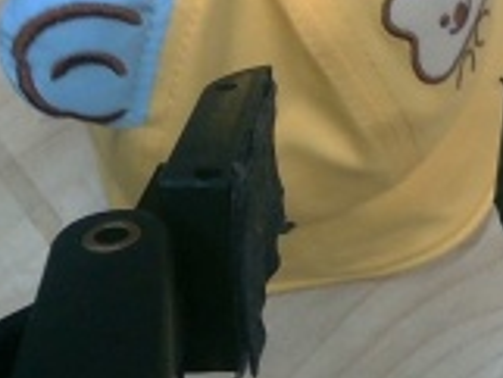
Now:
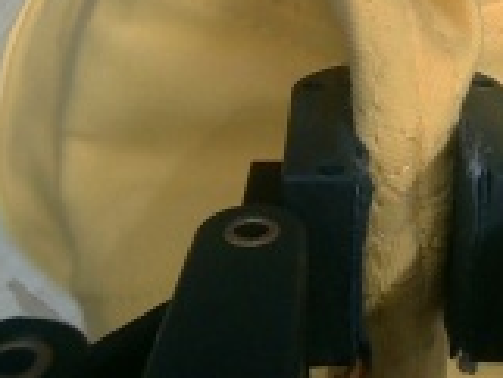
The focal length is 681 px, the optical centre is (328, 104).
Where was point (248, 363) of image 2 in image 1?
on the gripper
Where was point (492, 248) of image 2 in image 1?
on the gripper
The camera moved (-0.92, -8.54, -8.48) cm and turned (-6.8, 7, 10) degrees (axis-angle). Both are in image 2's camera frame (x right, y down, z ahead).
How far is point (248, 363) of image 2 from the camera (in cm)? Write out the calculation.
Same point in image 1: it moves with the camera, so can't triangulate
Depth by eye ≈ 5.5 cm
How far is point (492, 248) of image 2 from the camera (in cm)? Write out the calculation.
Same point in image 1: it moves with the camera, so can't triangulate
Depth by eye ≈ 8.1 cm
